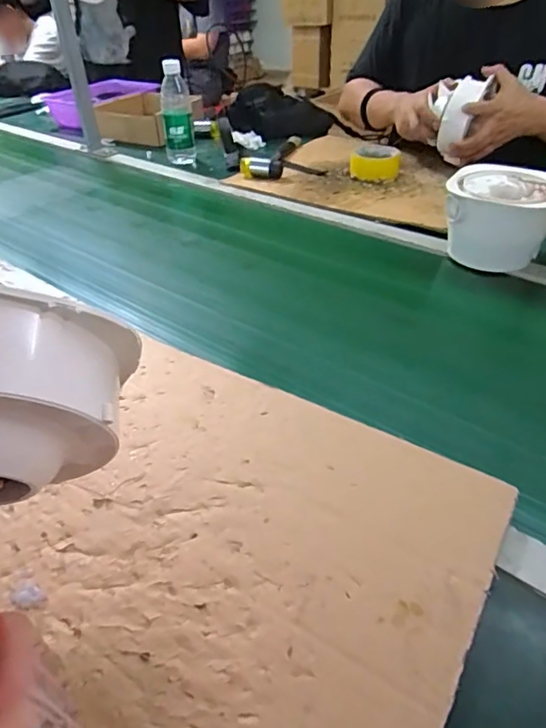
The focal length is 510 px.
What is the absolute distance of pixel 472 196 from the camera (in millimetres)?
649

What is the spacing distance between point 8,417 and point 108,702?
0.581 ft

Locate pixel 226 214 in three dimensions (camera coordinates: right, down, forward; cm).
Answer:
(-8.1, -25.8, 88.3)

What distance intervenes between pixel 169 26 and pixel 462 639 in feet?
5.773

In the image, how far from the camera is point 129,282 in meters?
0.700

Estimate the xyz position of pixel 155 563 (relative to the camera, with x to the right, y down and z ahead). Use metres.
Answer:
(-0.080, 0.136, 0.344)

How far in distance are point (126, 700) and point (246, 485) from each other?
0.523 feet

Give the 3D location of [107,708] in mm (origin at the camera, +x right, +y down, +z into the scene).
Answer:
(-91, 190, 275)

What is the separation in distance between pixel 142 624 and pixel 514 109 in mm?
987

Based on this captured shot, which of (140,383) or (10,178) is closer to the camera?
(140,383)

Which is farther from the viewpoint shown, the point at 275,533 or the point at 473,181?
the point at 473,181

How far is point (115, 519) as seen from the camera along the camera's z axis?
371 millimetres

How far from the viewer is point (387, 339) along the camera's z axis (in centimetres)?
59.0

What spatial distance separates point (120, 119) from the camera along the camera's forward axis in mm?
1202

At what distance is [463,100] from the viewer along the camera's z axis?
3.044 feet

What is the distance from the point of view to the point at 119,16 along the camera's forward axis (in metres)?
1.457

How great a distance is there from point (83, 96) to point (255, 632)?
1.340 m

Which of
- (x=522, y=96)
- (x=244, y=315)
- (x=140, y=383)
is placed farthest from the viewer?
(x=522, y=96)

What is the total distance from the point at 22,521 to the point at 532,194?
0.667 metres

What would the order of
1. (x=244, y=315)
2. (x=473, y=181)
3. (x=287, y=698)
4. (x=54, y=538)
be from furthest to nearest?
(x=473, y=181) > (x=244, y=315) > (x=54, y=538) > (x=287, y=698)

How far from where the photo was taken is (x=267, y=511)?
37.4 centimetres

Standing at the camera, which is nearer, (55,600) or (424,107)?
(55,600)

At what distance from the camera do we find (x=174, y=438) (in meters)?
0.435
